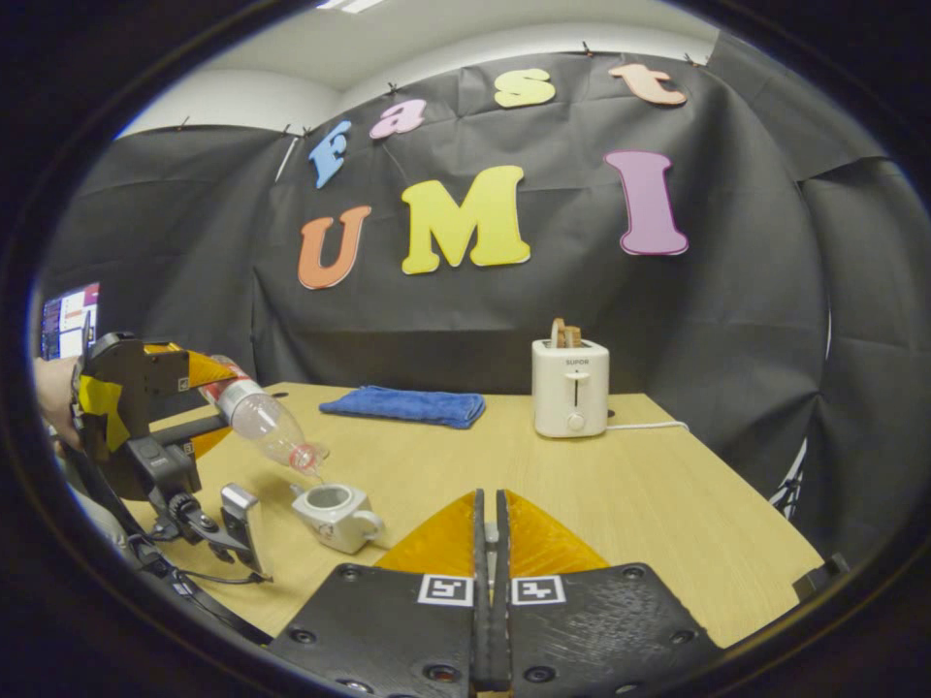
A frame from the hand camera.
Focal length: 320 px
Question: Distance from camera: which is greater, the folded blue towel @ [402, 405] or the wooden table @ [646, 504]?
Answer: folded blue towel

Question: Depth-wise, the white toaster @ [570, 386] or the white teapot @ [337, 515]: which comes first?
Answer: white teapot

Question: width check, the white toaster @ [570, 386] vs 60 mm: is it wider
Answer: Yes.

